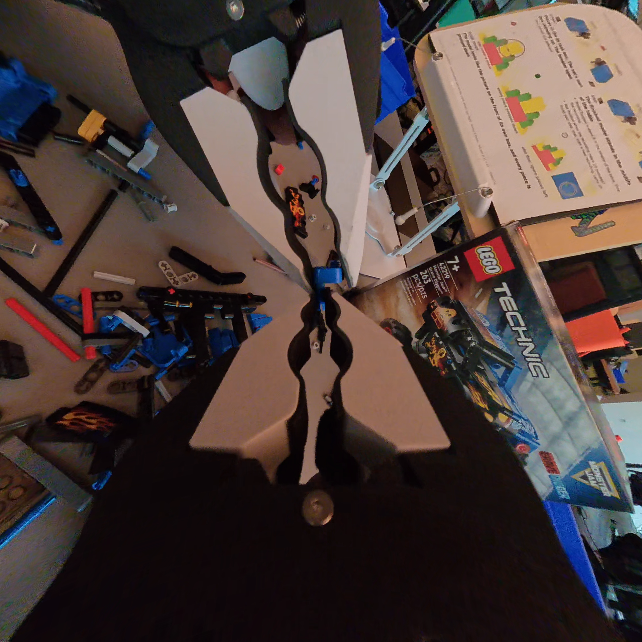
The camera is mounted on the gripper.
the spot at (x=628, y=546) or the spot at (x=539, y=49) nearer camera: the spot at (x=539, y=49)
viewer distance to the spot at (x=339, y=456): 25.0 centimetres
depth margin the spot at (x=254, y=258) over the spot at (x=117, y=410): 10.7 centimetres
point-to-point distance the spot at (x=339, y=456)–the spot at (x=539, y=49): 52.7 centimetres
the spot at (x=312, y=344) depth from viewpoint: 29.6 centimetres
